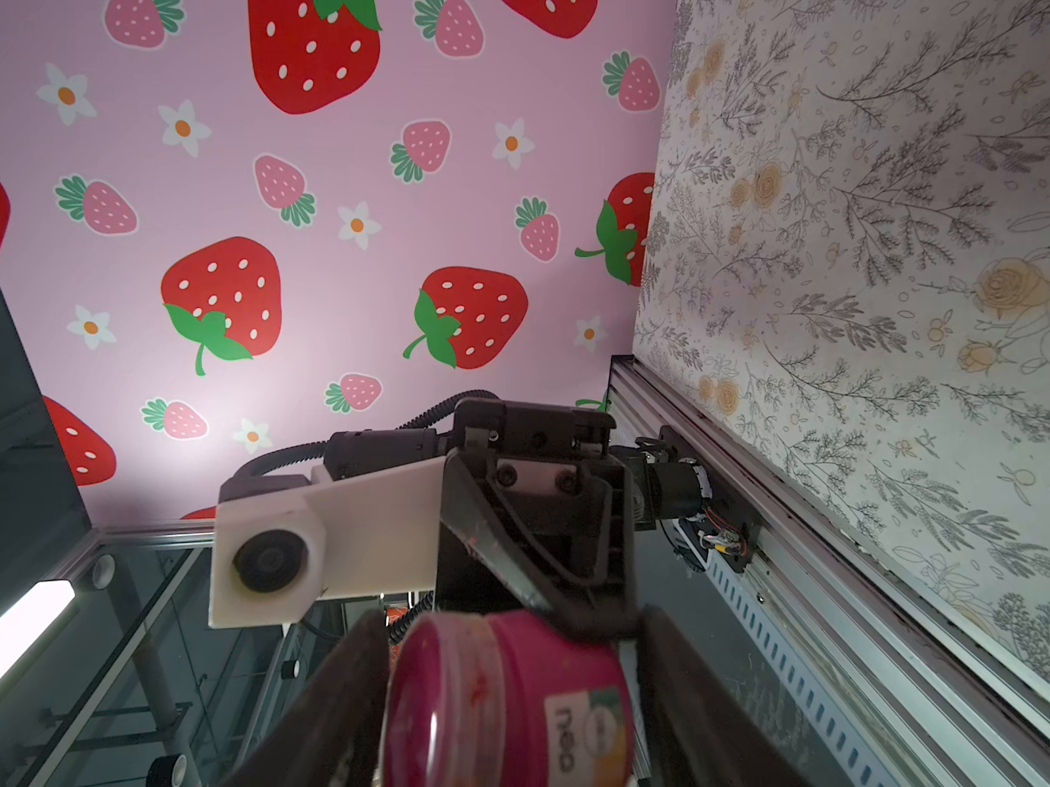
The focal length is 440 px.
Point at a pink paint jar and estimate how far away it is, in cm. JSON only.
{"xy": [506, 703], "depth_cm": 7.7}
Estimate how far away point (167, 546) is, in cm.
81.0
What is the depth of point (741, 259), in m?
0.466
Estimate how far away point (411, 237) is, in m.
0.688
